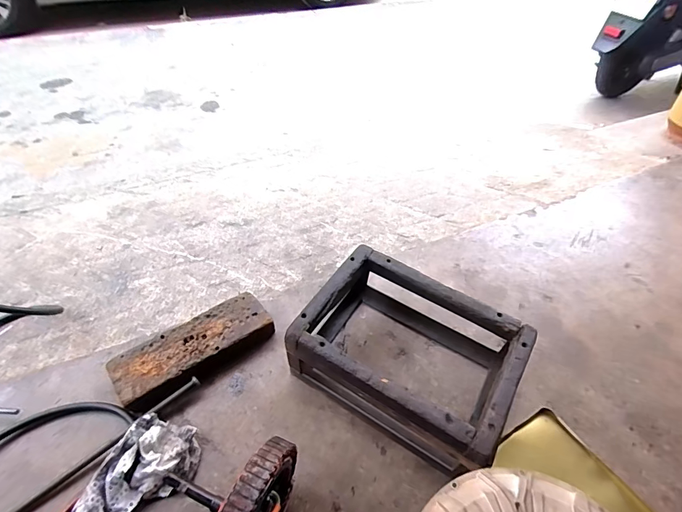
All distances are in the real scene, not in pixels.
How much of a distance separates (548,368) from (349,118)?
1.78m

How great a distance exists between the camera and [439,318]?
833 mm

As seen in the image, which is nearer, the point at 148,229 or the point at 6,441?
the point at 6,441

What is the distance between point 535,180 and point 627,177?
0.31 metres

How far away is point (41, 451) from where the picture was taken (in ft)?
2.05

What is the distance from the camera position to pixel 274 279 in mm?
922

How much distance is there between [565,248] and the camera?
3.317ft

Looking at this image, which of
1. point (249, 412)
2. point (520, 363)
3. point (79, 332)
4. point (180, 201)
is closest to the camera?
point (520, 363)

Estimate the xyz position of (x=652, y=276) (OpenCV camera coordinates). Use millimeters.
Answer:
(787, 52, 961)

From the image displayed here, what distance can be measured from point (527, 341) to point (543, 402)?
17.5cm

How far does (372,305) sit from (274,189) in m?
0.61

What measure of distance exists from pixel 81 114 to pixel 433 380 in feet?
7.07

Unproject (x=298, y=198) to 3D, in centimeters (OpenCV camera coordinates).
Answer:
(-13.7, -18.3, 121.7)

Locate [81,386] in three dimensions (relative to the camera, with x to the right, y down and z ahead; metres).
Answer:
(-0.469, 0.236, 0.689)

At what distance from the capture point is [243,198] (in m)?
1.22

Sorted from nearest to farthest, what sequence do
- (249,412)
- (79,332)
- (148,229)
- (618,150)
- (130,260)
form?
(249,412)
(79,332)
(130,260)
(148,229)
(618,150)

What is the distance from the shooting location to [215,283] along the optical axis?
0.92 m

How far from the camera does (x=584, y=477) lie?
63.4 cm

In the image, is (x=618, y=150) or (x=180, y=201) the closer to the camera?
(x=180, y=201)

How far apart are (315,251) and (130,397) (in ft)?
1.71

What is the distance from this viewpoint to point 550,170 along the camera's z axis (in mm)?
1349

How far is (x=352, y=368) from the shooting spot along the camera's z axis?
1.917 feet
